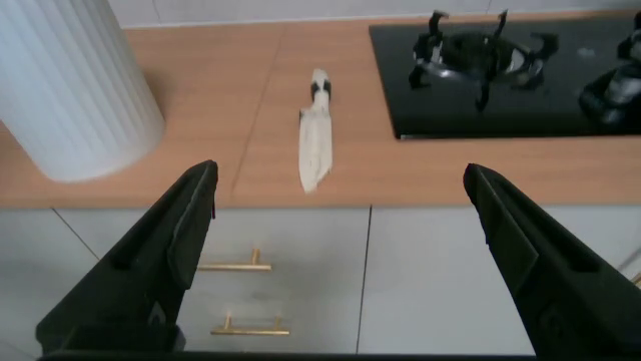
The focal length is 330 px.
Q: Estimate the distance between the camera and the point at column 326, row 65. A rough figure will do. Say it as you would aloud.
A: sixty centimetres
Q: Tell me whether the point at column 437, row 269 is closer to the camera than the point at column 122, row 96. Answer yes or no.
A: no
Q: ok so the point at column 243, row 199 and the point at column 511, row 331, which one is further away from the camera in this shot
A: the point at column 511, row 331
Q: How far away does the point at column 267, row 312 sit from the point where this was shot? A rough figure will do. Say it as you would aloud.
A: sixty-four centimetres
